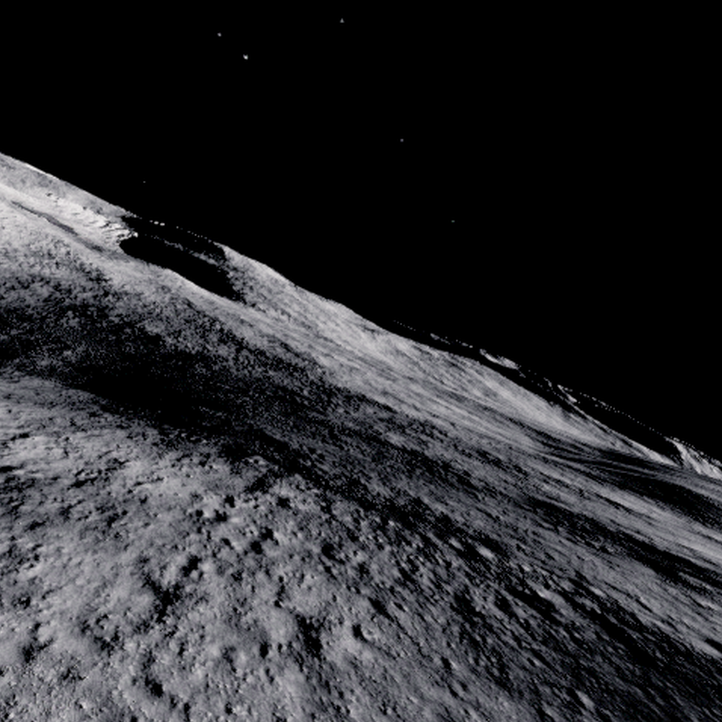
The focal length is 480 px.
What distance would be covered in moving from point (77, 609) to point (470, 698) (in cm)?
799

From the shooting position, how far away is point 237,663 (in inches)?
364

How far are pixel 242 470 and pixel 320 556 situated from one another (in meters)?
9.55

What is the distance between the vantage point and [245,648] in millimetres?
9774

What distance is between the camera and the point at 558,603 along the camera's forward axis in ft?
56.5

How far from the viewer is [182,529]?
14.6m

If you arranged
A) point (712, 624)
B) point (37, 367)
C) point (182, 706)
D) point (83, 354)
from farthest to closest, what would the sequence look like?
point (83, 354), point (37, 367), point (712, 624), point (182, 706)

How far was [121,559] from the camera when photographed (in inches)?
462

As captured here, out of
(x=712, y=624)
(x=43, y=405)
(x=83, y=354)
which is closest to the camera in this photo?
(x=712, y=624)

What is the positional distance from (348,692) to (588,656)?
27.1 feet

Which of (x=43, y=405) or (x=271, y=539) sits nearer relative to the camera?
(x=271, y=539)

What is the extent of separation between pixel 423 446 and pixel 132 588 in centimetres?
3942

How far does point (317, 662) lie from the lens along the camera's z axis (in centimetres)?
1008

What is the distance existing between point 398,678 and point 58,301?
3081 inches

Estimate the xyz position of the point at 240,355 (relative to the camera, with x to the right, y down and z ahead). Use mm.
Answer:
(-19016, -848, 78514)

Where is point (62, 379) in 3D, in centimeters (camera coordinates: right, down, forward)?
(-2497, 157, 4201)

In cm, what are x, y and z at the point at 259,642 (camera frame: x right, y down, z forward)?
(-202, 567, 1011)

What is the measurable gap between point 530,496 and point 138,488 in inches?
1207

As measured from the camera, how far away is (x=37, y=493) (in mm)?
14218

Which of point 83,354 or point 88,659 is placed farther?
point 83,354

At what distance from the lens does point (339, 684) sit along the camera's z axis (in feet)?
31.3

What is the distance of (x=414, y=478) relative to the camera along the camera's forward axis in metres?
33.5

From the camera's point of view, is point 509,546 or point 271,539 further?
point 509,546
